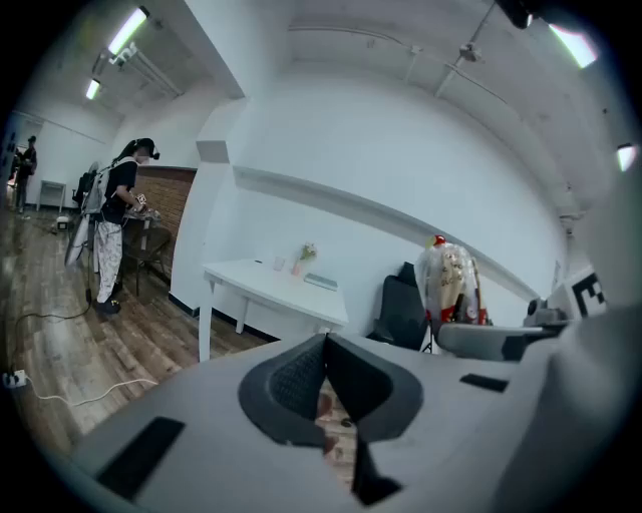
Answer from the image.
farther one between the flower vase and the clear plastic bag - the flower vase
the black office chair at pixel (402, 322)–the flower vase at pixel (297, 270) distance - 0.928 meters
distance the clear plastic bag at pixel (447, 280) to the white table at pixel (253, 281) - 0.804 meters
